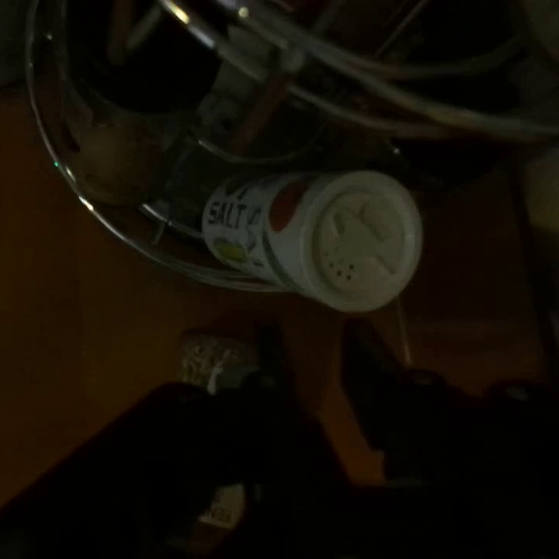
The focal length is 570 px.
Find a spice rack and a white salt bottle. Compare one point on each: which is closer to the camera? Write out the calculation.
Spice rack: pixel (148, 252), depth ≈ 22.5 cm
White salt bottle: pixel (249, 226), depth ≈ 18.7 cm
Comparison: 18.7 < 22.5
Closer to the camera: white salt bottle
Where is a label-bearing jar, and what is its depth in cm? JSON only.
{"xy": [218, 360], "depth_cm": 21.3}
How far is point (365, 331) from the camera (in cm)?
15.5
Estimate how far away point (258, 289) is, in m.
0.227
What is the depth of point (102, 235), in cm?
24.9
